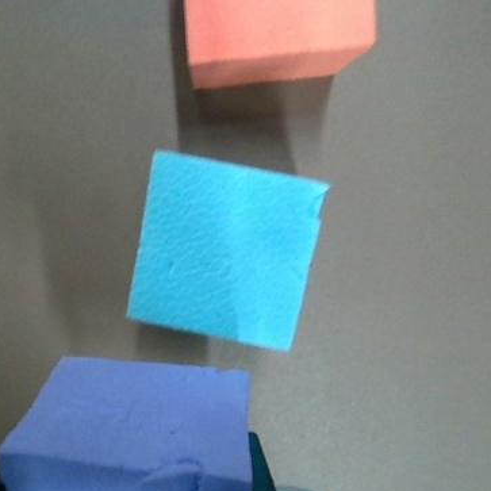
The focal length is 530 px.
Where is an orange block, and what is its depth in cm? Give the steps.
Location: (273, 12)
Opposite edges: (185, 16), (375, 16)
Span in pixels = 375 - 185 = 190 px
True span ≈ 5.9 cm
Distance = focal length * true span / span in pixels = 530 * 5.9 / 190 = 16.5 cm
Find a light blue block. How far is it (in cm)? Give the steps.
Location: (229, 233)
Opposite edges: (142, 234), (309, 267)
Span in pixels = sqrt((309 - 142)^2 + (267 - 234)^2) = 170 px
True span ≈ 5.7 cm
Distance = focal length * true span / span in pixels = 530 * 5.7 / 170 = 17.8 cm
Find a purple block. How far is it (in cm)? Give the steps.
Location: (127, 470)
Opposite edges: (2, 476), (250, 476)
Span in pixels = 250 - 2 = 248 px
True span ≈ 5.8 cm
Distance = focal length * true span / span in pixels = 530 * 5.8 / 248 = 12.4 cm
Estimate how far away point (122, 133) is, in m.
0.232
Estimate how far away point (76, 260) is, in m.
0.244
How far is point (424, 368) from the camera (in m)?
0.242
